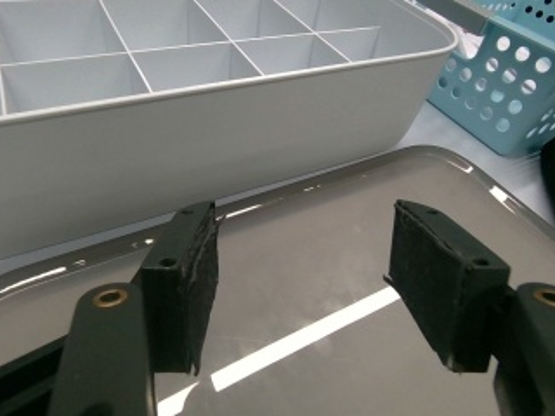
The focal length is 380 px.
[request] Find the distance between the spot at pixel (x=465, y=136) and the camera.
A. 8.2 cm B. 4.3 cm C. 15.6 cm D. 29.7 cm
[reply] D.
[request] The spot at pixel (x=281, y=276) from the spot at pixel (x=465, y=136), distance?
A. 11.6 cm B. 20.5 cm
[reply] B.
[request] Which is further off, the spot at pixel (x=179, y=352) or the spot at pixel (x=281, y=276)?
A. the spot at pixel (x=179, y=352) B. the spot at pixel (x=281, y=276)
[reply] B.
[request] How far away does the spot at pixel (x=182, y=201) sit from the point where this was shot?
A. 19.4 cm B. 13.7 cm
[reply] A.
[request] What is the depth value of the spot at pixel (x=330, y=314)?
A. 8.3 cm B. 4.0 cm C. 17.4 cm D. 36.3 cm
[reply] C.
[request] How far is the spot at pixel (x=200, y=160) from me, looking through this camera?
A. 11.2 cm B. 27.9 cm C. 17.6 cm
[reply] C.
[request] How far is the spot at pixel (x=252, y=99) from me, looking through this camera?
A. 16.3 cm B. 10.7 cm
[reply] A.
